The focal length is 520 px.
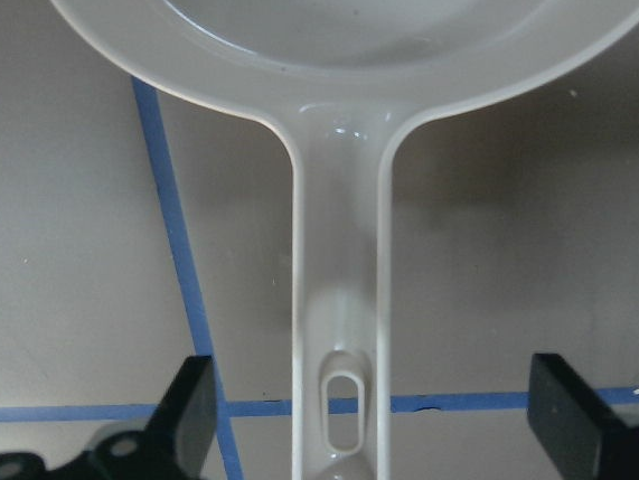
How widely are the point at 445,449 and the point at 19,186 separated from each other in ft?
0.813

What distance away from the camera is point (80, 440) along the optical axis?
299 millimetres

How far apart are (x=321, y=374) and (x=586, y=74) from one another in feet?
0.510

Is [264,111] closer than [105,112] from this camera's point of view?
Yes

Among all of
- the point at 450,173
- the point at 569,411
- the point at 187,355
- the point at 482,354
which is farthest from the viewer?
the point at 187,355

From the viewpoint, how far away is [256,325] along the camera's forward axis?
259mm

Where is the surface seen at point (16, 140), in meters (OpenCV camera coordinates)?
(-0.138, -0.045, 0.241)

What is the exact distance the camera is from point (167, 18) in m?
0.210

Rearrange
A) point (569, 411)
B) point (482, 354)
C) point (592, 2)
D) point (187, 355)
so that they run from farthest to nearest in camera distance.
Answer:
point (187, 355), point (482, 354), point (592, 2), point (569, 411)

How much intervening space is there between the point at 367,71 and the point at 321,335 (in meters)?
0.107

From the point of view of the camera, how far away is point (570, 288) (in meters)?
0.234

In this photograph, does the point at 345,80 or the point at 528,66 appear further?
the point at 345,80

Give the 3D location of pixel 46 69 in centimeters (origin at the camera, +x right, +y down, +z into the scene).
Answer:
(-11.7, -7.3, 22.9)

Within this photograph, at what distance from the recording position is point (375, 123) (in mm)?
193

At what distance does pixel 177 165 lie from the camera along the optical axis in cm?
23.6

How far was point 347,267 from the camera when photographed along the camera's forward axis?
0.630 ft

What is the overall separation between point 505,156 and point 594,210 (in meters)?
0.046

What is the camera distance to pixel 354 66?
0.212 metres

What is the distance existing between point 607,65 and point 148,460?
209 mm

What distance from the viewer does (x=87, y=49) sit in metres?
0.224

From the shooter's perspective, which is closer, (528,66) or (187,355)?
(528,66)

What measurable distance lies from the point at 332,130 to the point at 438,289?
0.095m

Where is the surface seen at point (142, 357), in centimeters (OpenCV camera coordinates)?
(-9.2, 6.1, 27.4)
